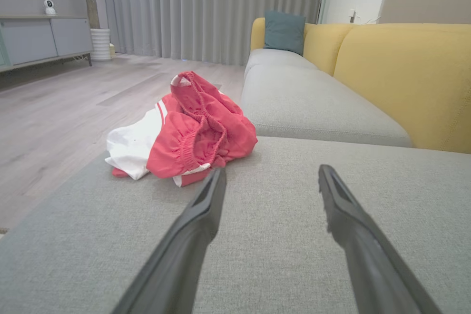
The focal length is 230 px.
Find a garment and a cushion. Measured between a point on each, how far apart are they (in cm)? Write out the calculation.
Garment: pixel (193, 133), depth ≈ 30.7 cm
Cushion: pixel (284, 25), depth ≈ 255.6 cm
Gap in the image plane ≈ 141.0 cm
Depth gap = 255.6 - 30.7 = 224.9 cm
Distance = √(gap in the image plane² + depth gap²) = √(141.0² + 224.9²) = 265.4 cm
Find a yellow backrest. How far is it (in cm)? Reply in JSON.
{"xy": [462, 80], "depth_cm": 62.0}
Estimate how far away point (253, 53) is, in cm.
239.3
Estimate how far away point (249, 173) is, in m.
0.356
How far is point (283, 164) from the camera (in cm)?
38.6
